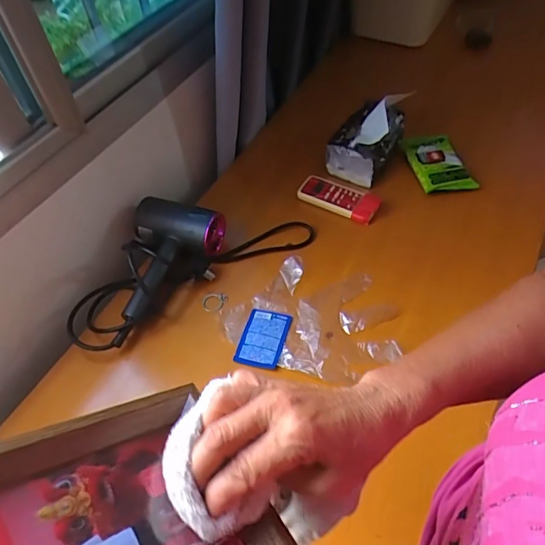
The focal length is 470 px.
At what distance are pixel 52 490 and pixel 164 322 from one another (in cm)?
41.3

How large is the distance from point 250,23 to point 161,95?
0.566 ft

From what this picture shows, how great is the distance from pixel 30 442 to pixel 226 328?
0.409m

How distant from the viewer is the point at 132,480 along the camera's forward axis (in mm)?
277

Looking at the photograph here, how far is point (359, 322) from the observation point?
0.647 meters

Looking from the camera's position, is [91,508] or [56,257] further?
[56,257]

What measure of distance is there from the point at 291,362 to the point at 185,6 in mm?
559

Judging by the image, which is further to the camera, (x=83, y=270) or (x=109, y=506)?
(x=83, y=270)

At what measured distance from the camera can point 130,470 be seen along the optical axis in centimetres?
28.2

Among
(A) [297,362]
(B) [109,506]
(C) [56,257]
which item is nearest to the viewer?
(B) [109,506]

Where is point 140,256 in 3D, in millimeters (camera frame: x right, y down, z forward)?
(-178, -22, 630)

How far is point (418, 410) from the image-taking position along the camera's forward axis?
29.7 cm

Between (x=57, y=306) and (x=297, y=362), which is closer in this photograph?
(x=297, y=362)

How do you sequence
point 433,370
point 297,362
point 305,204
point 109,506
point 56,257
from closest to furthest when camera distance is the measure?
1. point 109,506
2. point 433,370
3. point 297,362
4. point 56,257
5. point 305,204

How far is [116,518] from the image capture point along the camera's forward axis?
25.8 cm

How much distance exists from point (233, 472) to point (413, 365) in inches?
5.57

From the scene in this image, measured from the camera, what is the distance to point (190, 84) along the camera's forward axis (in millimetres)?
748

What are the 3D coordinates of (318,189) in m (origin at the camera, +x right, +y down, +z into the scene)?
(0.077, -0.141, 0.785)

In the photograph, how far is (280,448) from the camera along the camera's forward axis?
0.253 metres

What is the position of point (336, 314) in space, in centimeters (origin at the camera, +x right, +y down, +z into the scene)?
(9.0, 5.9, 66.2)

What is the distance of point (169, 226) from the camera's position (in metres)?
0.694

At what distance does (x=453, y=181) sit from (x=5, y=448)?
0.725m

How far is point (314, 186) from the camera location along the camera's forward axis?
787mm
